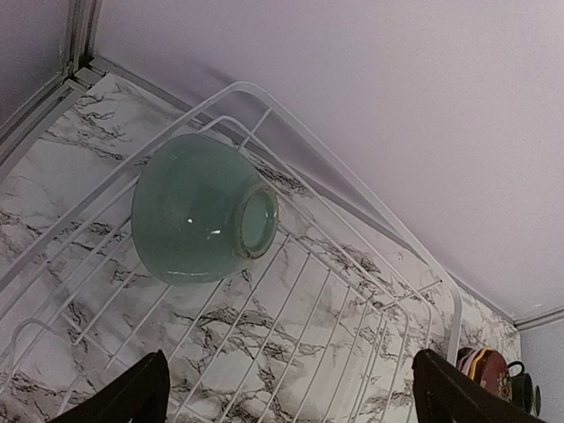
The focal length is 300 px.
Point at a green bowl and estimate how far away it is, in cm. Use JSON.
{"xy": [204, 211], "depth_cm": 17.5}
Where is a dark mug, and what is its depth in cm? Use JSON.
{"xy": [522, 382], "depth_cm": 38.1}
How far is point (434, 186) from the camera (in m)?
0.37
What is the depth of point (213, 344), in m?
0.24
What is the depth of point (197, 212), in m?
0.17
